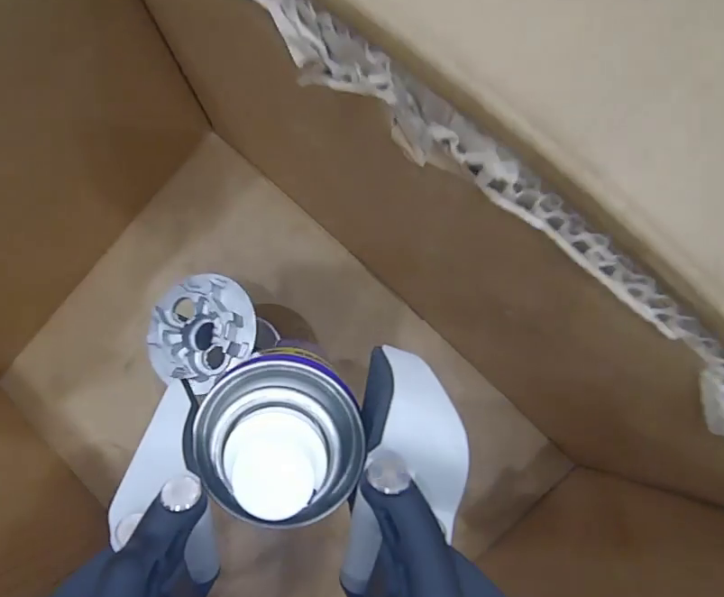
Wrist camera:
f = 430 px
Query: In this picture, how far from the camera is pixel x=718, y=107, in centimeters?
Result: Depth: 10.4 cm.
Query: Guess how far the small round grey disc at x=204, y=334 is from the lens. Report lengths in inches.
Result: 8.0 in from the camera.
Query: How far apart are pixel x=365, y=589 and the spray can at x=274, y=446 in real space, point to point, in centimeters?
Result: ~3.5 cm
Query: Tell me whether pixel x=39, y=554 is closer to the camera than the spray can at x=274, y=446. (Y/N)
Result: N
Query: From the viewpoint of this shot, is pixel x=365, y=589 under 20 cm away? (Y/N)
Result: Y
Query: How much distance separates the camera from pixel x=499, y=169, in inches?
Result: The camera is 4.3 in from pixel x=499, y=169.
